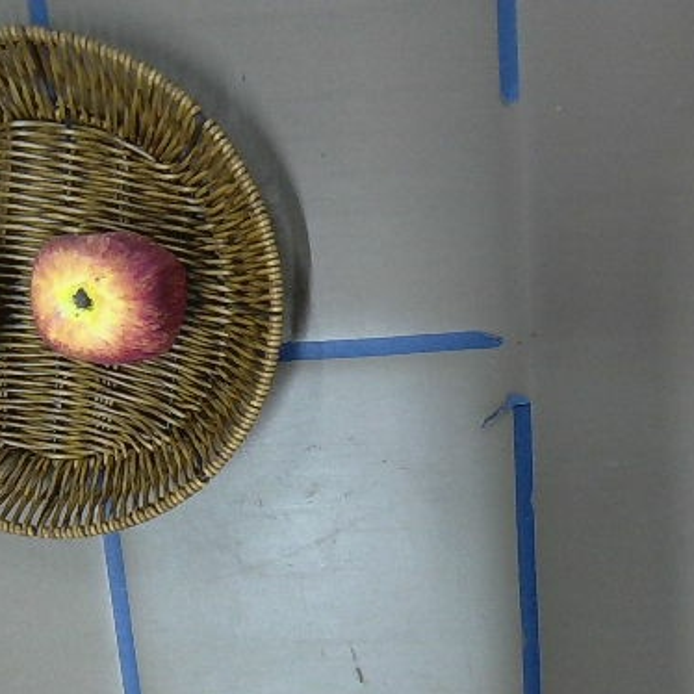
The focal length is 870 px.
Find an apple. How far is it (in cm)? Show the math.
Pixel: (106, 288)
Endpoints: (30, 297), (186, 297)
Size in the image = 186 − 30 = 156 px
Physical size ≈ 7.0 cm
Distance = focal length × physical size / size in the image = 870 × 7.0 / 156 = 39.0 cm
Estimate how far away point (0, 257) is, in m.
0.458
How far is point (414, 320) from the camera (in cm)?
46.6
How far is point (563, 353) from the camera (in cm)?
46.7
